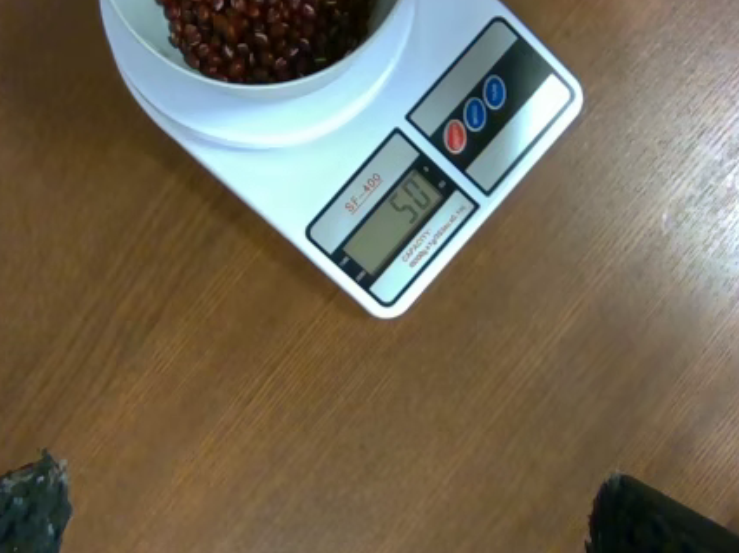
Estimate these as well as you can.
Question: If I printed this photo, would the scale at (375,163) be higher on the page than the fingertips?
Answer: yes

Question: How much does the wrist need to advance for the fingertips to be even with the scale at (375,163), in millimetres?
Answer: 199

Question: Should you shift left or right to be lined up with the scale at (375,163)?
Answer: right

